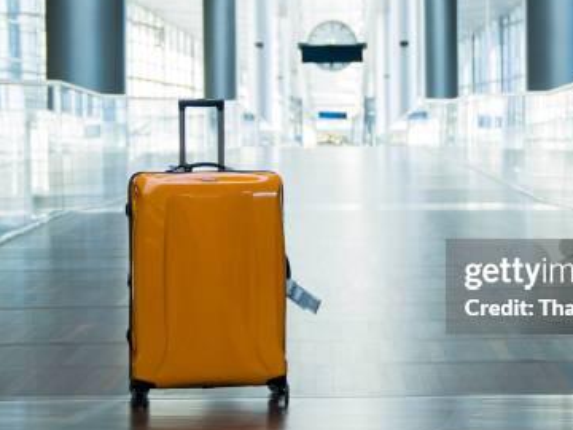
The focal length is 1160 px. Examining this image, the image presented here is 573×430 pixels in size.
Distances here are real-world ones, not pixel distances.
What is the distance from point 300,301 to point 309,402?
0.38 metres

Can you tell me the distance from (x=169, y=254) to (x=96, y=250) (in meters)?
5.30

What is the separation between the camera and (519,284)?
23.6 ft

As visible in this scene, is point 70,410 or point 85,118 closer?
point 70,410

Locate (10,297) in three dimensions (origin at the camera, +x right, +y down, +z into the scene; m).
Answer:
(-1.62, 0.48, 6.98)

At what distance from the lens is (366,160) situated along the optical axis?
26302mm

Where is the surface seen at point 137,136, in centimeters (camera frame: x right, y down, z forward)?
(-211, -112, 1670)

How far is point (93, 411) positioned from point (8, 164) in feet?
21.3

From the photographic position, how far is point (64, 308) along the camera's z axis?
21.3 ft

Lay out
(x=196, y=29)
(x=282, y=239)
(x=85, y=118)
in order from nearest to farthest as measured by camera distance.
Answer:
1. (x=282, y=239)
2. (x=85, y=118)
3. (x=196, y=29)

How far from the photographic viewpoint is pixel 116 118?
49.1ft

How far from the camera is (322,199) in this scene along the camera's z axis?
13978 mm

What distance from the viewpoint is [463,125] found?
80.0 feet

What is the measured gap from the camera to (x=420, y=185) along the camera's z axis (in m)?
16.5

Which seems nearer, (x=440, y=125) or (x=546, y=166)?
(x=546, y=166)

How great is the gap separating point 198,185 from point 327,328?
1932 mm

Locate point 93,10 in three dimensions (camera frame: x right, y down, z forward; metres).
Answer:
(-2.49, -2.64, 15.09)

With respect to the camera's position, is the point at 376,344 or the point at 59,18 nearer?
the point at 376,344

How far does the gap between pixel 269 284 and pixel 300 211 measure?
8334 millimetres

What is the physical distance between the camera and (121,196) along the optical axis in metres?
15.3

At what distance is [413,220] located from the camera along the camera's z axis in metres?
11.0

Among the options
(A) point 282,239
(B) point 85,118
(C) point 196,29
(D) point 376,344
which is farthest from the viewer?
(C) point 196,29

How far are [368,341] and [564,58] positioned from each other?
1036 centimetres
